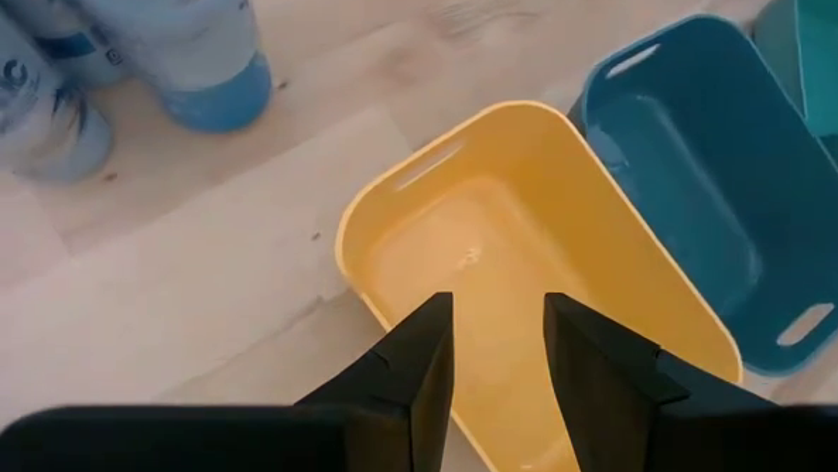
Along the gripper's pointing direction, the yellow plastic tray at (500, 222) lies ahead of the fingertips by 7.8 inches.
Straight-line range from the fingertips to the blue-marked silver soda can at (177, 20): 6.8 inches.
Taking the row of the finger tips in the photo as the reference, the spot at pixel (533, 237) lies above it.
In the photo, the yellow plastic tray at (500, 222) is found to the right of the gripper.
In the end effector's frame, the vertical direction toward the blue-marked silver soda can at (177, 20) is up.
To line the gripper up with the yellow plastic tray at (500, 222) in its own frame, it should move 0.8 inches right and 1.7 inches down.
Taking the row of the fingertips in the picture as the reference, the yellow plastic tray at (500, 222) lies above it.
